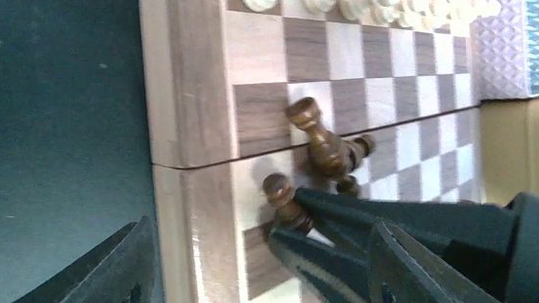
1. From the end effector's own viewpoint, up or down to point at the board seen at (x=230, y=291)? Use a full sentence.
Pointing the TCP at the board seen at (x=230, y=291) means moving it in the image down.
2. Does the dark brown wooden chessman seen at (x=335, y=157) appear on the right-hand side relative to the gripper? (yes/no)
Yes
3. How far should I advance the hand so its fingertips are level with the board seen at (x=230, y=291) (millimeters)? Use a full sentence.
The gripper's remaining advance to be level with the board seen at (x=230, y=291) is 32mm.
